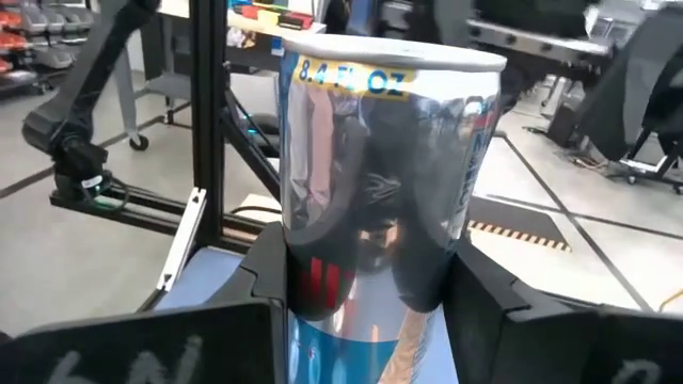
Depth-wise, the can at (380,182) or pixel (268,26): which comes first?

the can at (380,182)

